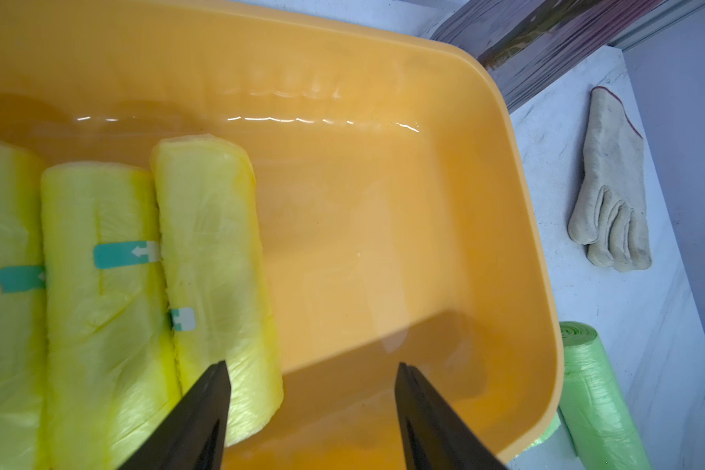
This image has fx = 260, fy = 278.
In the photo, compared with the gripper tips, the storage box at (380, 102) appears higher.
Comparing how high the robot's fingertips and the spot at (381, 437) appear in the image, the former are higher.
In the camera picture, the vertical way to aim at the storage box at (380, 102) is up.
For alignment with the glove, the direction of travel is right.
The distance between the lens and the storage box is 21.3 centimetres.
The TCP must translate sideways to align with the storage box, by 4.5 centimetres to the right.
